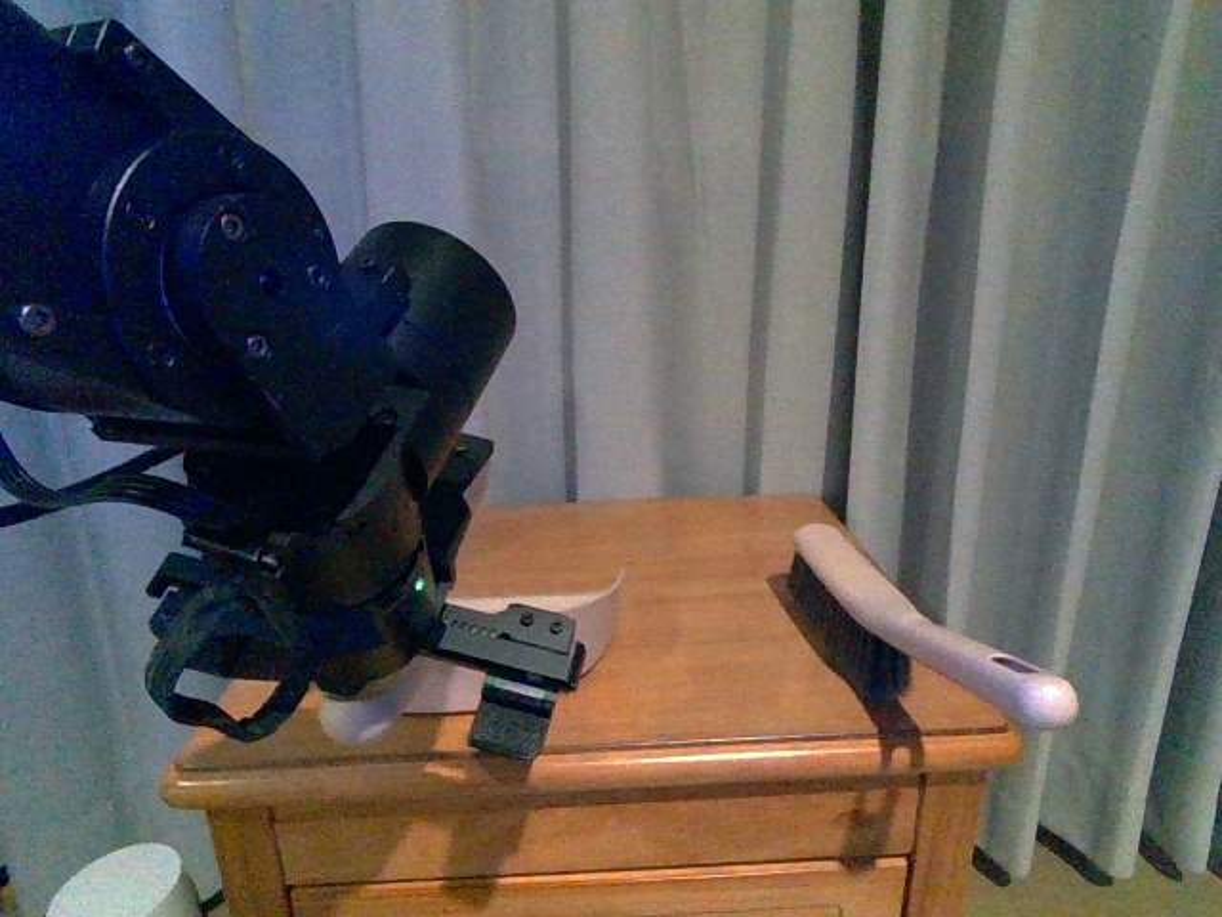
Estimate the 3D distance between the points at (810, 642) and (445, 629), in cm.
31.1
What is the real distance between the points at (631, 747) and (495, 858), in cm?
10.1
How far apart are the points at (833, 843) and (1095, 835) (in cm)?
70.5
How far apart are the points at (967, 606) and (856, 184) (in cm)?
48.6
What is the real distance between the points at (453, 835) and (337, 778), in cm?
7.9
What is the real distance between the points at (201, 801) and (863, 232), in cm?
67.3
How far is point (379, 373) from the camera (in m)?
0.215
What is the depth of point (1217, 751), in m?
0.840
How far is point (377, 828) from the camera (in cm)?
44.0
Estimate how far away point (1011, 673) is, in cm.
33.1
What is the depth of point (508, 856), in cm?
45.7
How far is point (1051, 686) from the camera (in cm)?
31.5
